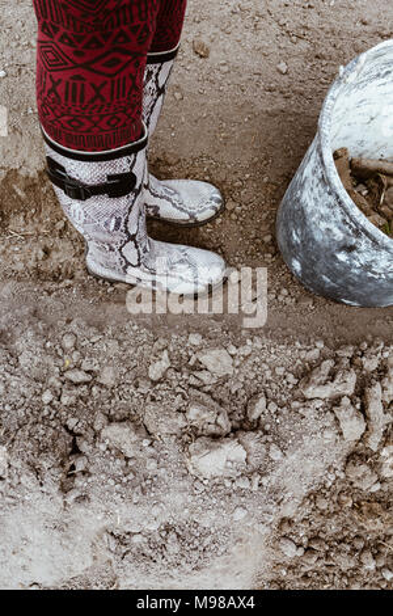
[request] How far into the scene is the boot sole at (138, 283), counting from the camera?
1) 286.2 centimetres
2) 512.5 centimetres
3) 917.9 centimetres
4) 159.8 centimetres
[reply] 4) 159.8 centimetres
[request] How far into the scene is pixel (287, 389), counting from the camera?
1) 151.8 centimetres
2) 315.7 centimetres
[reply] 1) 151.8 centimetres
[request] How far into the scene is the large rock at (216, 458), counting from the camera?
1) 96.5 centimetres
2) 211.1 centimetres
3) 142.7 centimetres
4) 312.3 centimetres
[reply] 3) 142.7 centimetres
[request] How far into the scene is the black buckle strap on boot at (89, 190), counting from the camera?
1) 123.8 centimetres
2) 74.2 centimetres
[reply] 1) 123.8 centimetres
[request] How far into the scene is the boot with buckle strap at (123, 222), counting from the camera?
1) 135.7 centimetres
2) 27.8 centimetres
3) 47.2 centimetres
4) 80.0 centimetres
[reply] 1) 135.7 centimetres
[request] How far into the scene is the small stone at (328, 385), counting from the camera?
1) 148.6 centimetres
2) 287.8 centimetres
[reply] 1) 148.6 centimetres
